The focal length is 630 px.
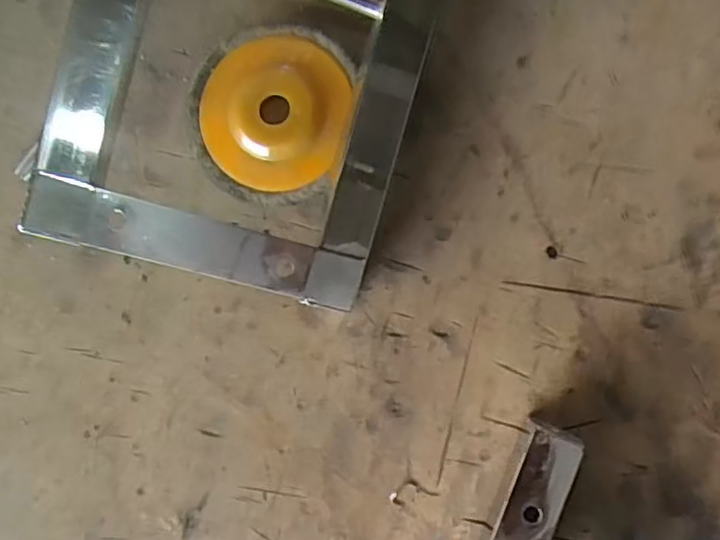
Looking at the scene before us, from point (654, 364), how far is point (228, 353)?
219 mm

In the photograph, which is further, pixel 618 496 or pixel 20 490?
pixel 20 490

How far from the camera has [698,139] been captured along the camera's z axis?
0.316 meters

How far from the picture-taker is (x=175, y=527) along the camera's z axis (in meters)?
0.332

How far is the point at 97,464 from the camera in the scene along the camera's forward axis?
0.337 meters

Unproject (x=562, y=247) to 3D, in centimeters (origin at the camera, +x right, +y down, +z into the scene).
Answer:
(10.3, -1.1, 31.7)

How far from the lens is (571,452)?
29.0 cm

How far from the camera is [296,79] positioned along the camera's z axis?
1.062 feet

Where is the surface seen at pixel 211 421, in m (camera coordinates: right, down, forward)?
(-0.080, 0.081, 0.336)

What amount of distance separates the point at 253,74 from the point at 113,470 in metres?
0.224

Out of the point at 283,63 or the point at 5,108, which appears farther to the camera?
the point at 5,108

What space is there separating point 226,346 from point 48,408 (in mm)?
105

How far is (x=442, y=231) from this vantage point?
1.078 feet

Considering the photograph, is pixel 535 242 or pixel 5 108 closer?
pixel 535 242

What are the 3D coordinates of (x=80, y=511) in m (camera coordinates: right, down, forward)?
(-0.151, 0.130, 0.337)

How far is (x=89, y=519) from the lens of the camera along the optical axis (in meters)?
0.336

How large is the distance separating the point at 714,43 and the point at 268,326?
27.1 cm

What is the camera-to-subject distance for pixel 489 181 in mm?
327

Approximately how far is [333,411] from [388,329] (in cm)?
5.2

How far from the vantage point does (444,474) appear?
0.318 m

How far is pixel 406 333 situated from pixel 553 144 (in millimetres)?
123
